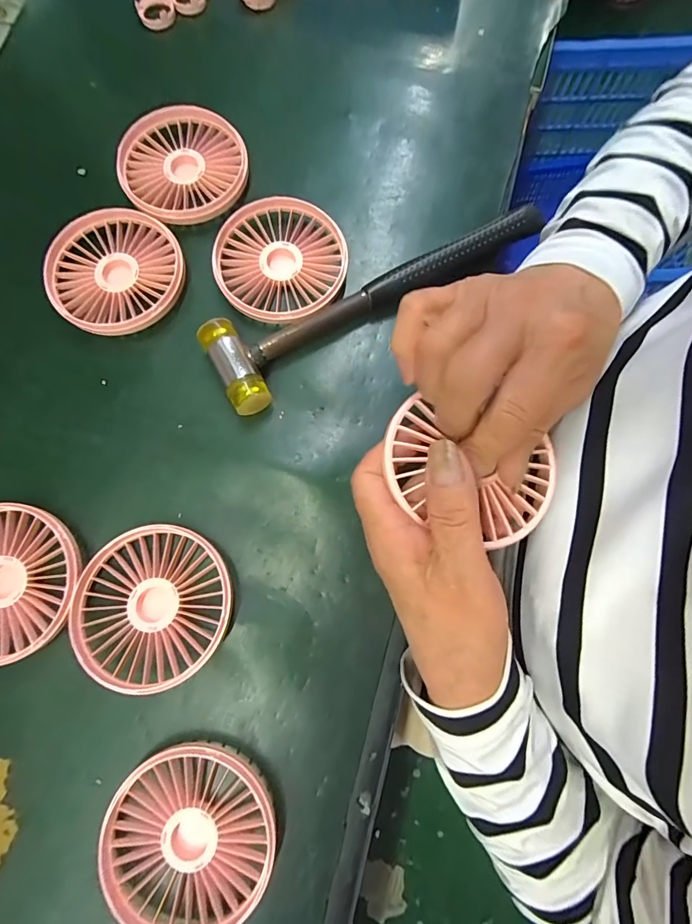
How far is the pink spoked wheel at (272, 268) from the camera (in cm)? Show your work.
Edges: (211, 260), (348, 260)
Physical span ≈ 9.3 cm
Span in the image = 348 - 211 = 137 px
Focal length ≈ 430 px
Distance from the camera = focal length · physical span / span in the image = 430 · 9.3 / 137 = 29.2 cm
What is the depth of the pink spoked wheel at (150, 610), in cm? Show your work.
Edges: (152, 524), (152, 694)
Physical span ≈ 9.8 cm
Span in the image = 694 - 524 = 170 px
Distance from the camera = focal length · physical span / span in the image = 430 · 9.8 / 170 = 24.8 cm
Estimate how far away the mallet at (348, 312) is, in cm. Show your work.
Edges: (202, 349), (542, 223)
Physical span ≈ 24.1 cm
Span in the image = √((542 - 202)² + (349 - 223)²) = 363 px
Distance from the camera = focal length · physical span / span in the image = 430 · 24.1 / 363 = 28.5 cm
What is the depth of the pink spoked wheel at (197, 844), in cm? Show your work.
Edges: (186, 742), (186, 923)
Physical span ≈ 9.6 cm
Span in the image = 923 - 742 = 181 px
Distance from the camera = focal length · physical span / span in the image = 430 · 9.6 / 181 = 22.8 cm
